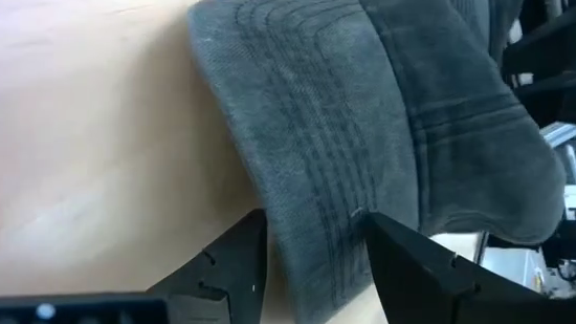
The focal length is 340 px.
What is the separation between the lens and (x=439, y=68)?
0.443 feet

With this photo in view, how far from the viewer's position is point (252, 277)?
0.078 meters

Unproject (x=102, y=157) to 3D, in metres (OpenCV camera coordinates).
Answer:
(-0.064, -0.001, 0.117)

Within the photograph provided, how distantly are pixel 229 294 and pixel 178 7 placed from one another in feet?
0.427

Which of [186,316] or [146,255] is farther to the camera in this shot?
[146,255]

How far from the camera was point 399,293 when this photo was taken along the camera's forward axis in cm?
8.2

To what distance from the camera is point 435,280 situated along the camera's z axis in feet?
0.218

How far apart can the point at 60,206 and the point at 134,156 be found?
0.029 m

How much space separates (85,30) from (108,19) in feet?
0.034

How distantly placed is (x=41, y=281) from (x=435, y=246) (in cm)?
11.1

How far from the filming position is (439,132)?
13.8 cm

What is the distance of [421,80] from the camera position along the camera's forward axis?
13.5 centimetres

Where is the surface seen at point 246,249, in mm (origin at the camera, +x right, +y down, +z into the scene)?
(-10, 20, 78)

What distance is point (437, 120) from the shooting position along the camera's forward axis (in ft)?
0.448

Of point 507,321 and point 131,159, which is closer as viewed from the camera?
point 507,321

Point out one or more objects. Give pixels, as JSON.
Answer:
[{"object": "brim", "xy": [309, 112]}]

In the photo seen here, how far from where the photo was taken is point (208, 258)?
0.234 feet
